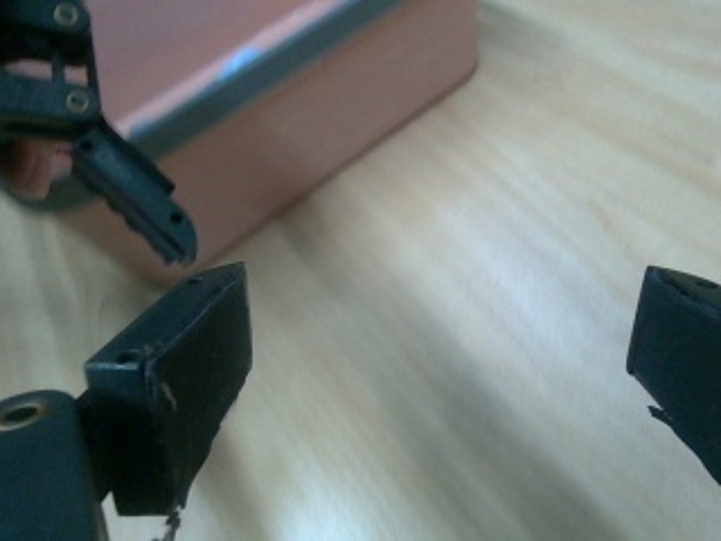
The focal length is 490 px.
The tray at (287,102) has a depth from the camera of 0.231 m.
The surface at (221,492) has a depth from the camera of 0.202 m.
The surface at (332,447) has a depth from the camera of 0.199 m.
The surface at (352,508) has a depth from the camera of 0.185 m.
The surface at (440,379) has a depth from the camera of 0.202 m.
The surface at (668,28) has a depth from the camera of 0.283 m.
